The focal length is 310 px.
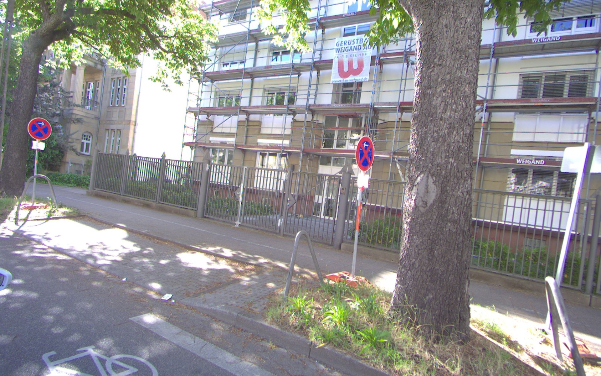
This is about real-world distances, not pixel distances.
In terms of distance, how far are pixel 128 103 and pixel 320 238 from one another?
70.2 ft

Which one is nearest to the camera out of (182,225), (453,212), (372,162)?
(453,212)

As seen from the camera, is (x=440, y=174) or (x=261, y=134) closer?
(x=440, y=174)

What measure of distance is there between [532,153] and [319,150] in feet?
26.9

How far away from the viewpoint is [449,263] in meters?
3.13

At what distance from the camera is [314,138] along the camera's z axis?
16.0 m

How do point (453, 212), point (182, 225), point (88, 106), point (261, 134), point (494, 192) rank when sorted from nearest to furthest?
1. point (453, 212)
2. point (494, 192)
3. point (182, 225)
4. point (261, 134)
5. point (88, 106)

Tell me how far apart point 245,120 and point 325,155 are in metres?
5.82

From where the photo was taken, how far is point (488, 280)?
6.54 m

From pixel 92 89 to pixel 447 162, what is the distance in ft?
104

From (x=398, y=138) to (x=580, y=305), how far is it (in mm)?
9048

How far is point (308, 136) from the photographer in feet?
52.3

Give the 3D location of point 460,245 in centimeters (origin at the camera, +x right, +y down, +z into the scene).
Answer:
(163, 49, 317)

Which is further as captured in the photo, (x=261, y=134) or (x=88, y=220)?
(x=261, y=134)

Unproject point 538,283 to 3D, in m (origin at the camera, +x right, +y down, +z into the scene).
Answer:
(5.44, 1.91, 7.11)

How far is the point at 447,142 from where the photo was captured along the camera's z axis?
3164 millimetres

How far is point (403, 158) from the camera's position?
12738 mm

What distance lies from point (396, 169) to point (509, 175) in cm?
415

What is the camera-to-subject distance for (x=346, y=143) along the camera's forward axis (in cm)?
1544

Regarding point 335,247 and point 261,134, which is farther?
point 261,134

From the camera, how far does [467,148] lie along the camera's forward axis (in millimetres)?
3179

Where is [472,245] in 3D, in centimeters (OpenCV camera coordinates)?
(181, 50, 327)

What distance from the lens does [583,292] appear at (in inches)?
236
